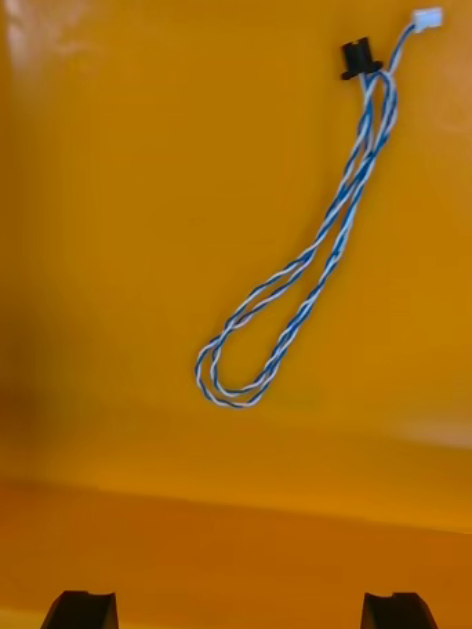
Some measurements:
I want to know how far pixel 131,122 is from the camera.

7.6 inches

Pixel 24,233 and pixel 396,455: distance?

7.1 inches

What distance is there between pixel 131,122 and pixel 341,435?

5.9 inches

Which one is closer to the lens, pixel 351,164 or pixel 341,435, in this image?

pixel 351,164

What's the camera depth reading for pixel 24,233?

8.3 inches

